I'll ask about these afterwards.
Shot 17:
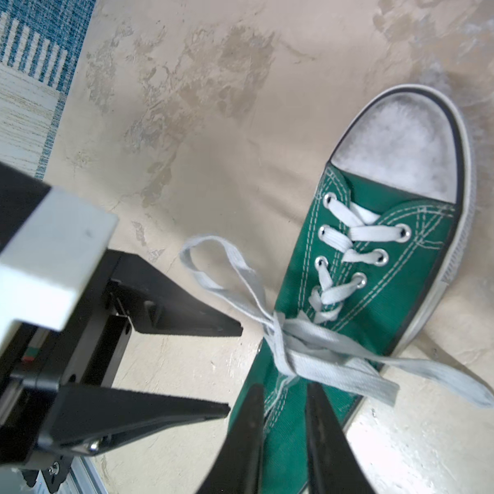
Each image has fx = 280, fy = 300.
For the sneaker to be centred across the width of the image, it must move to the left.
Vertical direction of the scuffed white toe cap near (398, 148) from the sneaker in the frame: up
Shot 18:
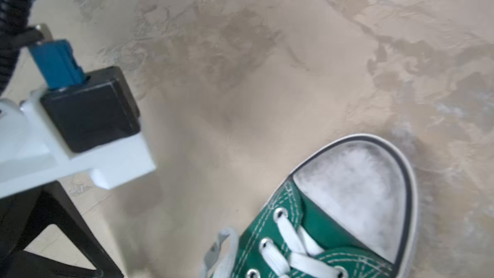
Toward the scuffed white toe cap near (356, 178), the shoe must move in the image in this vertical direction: up.
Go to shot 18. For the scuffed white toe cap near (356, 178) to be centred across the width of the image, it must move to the left.
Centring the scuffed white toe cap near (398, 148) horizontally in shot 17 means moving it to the left.
